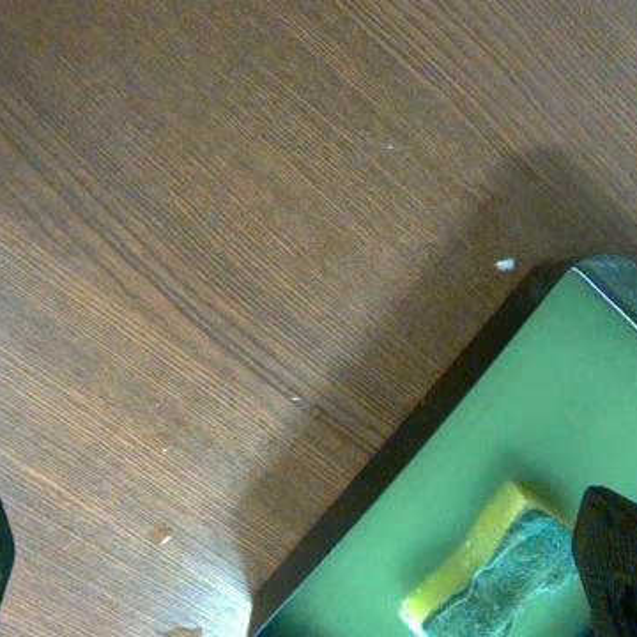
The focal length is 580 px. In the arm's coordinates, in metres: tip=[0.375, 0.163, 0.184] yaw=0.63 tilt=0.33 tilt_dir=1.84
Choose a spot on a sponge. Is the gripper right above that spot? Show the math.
Sponge: pixel (510, 565)
Where the gripper would land: (248, 332)
Error right in the image ≈ 0.132 m
Error up in the image ≈ -0.119 m
Image right, in the arm's axes = (cos(yaw), sin(yaw)) = (cos(0.63), sin(0.63)) = (0.808, 0.589)
Image up, in the arm's axes = (-sin(yaw), cos(yaw)) = (-0.589, 0.808)
Move = error right × image right + error up × image up = 0.132 × (0.808, 0.589) + (-0.119) × (-0.589, 0.808) = (0.177, -0.018) m
New position = tip + move = (0.375, 0.163) + (0.177, -0.018) = (0.552, 0.145) m
Length of the move = √(0.177² + (-0.018)²) = 0.178 m
Lined up (within 0.02 m)? 0.178 ≥ 0.02, so no
